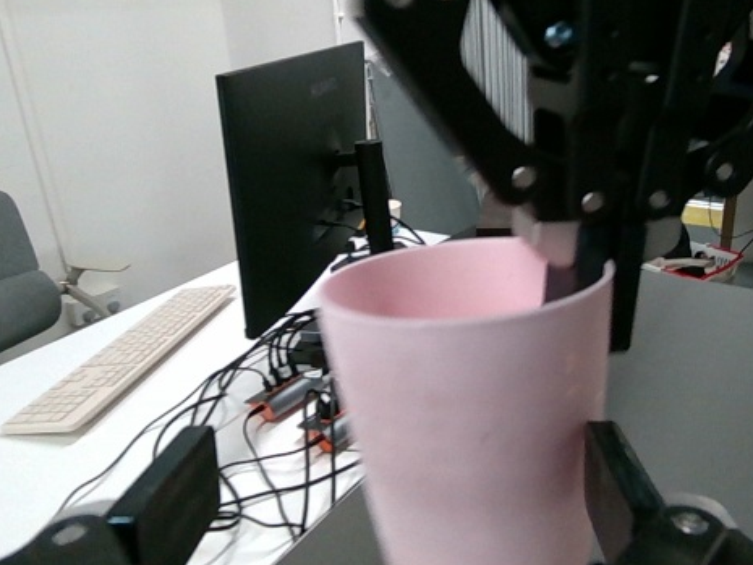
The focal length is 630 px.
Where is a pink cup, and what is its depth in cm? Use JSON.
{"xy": [472, 381], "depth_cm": 13.7}
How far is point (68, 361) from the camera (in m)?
1.03
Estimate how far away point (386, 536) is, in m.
0.17
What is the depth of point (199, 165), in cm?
251.9
